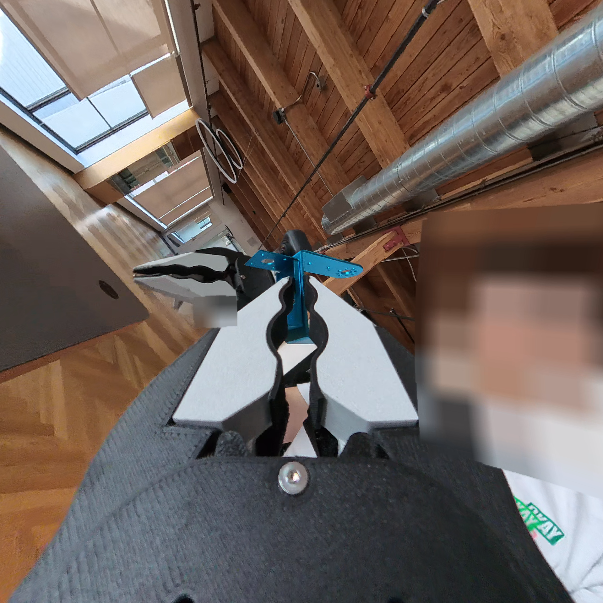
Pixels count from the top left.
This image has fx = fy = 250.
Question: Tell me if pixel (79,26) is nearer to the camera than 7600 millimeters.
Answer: yep

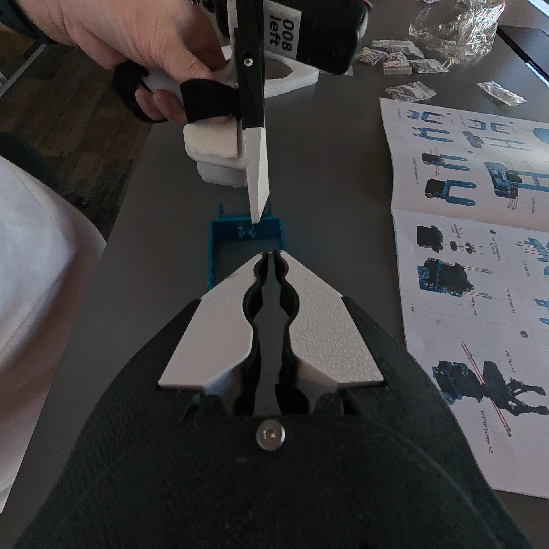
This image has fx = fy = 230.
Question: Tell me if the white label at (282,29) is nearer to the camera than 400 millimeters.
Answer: yep

